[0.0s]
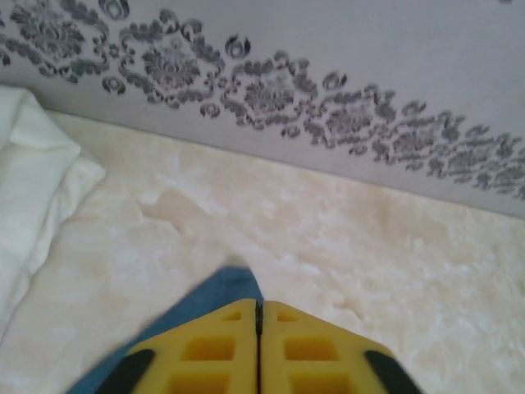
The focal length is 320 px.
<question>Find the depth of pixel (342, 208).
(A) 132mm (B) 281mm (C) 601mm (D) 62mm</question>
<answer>(B)</answer>
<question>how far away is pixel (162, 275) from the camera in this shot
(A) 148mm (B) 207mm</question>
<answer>(B)</answer>
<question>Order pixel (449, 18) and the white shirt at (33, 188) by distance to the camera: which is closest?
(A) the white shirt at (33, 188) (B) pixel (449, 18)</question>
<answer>(B)</answer>
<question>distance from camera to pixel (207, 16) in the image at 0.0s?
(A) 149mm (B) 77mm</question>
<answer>(A)</answer>
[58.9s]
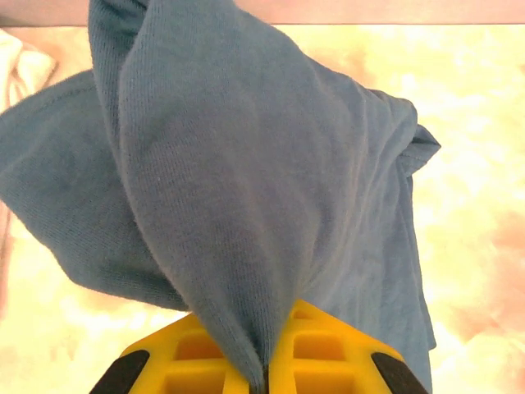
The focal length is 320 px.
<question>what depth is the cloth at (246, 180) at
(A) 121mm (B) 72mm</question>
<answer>(B)</answer>
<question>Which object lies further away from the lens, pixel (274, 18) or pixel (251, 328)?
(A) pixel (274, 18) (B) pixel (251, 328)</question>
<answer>(A)</answer>
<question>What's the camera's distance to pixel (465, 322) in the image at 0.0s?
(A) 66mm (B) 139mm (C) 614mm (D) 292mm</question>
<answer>(D)</answer>
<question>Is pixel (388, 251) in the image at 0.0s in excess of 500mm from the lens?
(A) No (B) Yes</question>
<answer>(A)</answer>
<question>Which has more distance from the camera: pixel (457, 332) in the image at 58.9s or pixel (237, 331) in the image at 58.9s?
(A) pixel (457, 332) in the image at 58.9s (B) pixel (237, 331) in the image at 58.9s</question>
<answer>(A)</answer>
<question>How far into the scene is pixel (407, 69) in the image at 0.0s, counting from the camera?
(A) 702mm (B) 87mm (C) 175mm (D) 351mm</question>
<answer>(C)</answer>
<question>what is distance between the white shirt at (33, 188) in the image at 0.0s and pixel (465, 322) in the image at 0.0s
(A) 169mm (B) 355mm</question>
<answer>(B)</answer>
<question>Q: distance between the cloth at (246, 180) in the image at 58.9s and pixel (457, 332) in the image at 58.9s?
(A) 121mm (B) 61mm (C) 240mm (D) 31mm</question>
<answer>(C)</answer>
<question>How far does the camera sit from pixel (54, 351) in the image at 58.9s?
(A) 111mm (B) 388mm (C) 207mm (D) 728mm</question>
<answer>(C)</answer>
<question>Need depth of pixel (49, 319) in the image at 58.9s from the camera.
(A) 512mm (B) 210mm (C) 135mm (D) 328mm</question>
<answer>(B)</answer>
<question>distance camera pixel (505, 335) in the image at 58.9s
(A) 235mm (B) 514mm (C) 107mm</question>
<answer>(A)</answer>
